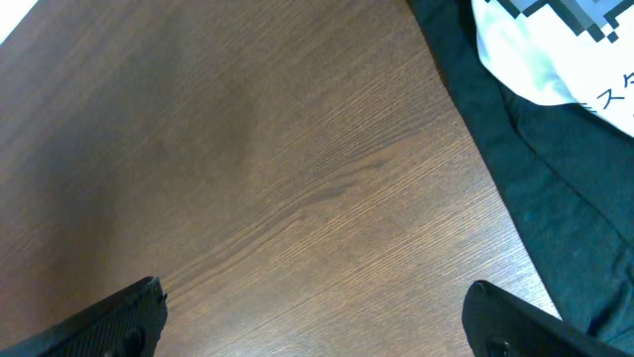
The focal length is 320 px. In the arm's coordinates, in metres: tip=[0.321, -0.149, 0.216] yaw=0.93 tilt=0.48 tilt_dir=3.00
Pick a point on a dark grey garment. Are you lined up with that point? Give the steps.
Dark grey garment: pixel (535, 199)
Going straight down, the gripper lands at: (371, 210)
Offset right in the image ≈ 0.141 m
Offset up in the image ≈ 0.014 m
Image right, in the arm's axes = (cos(yaw), sin(yaw)) = (cos(0.93), sin(0.93)) = (0.598, 0.802)
Image up, in the arm's axes = (-sin(yaw), cos(yaw)) = (-0.802, 0.598)
Move = offset right · image right + offset up · image up = 0.141 · (0.598, 0.802) + 0.014 · (-0.802, 0.598) = (0.073, 0.121) m
Goal = tip + move = (0.321, -0.149) + (0.073, 0.121) = (0.394, -0.028) m
Length of the move = √(0.073² + 0.121²) = 0.141 m
Lined up (within 0.02 m)? 0.141 ≥ 0.02, so no
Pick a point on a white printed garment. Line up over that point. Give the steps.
White printed garment: pixel (565, 50)
Going straight down, the gripper lands at: (371, 210)
Offset right in the image ≈ 0.148 m
Offset up in the image ≈ 0.130 m
Image right, in the arm's axes = (cos(yaw), sin(yaw)) = (cos(0.93), sin(0.93)) = (0.598, 0.802)
Image up, in the arm's axes = (-sin(yaw), cos(yaw)) = (-0.802, 0.598)
Move = offset right · image right + offset up · image up = 0.148 · (0.598, 0.802) + 0.130 · (-0.802, 0.598) = (-0.016, 0.196) m
Goal = tip + move = (0.321, -0.149) + (-0.016, 0.196) = (0.305, 0.047) m
Length of the move = √((-0.016)² + 0.196²) = 0.197 m
Lined up before the move (within 0.02 m)? 0.197 ≥ 0.02, so no
